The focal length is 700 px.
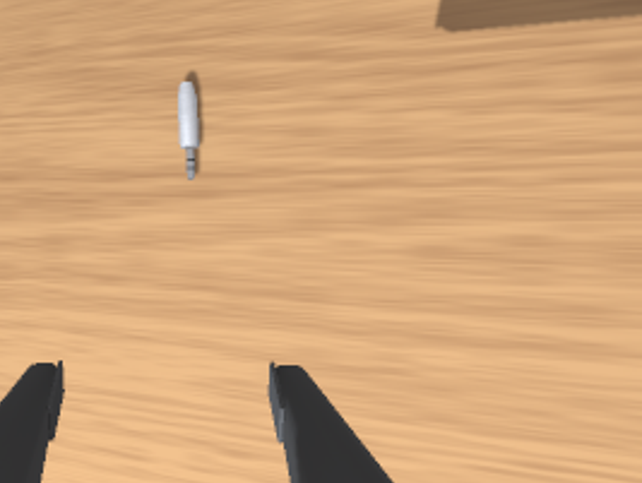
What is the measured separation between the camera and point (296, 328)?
0.935ft

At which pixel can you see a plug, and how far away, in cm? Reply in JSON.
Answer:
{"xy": [188, 123], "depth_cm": 28.8}

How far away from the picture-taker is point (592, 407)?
0.261 metres

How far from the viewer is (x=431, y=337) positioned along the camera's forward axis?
273mm

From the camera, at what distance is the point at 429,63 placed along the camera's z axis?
0.889 feet

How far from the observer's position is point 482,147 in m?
0.267
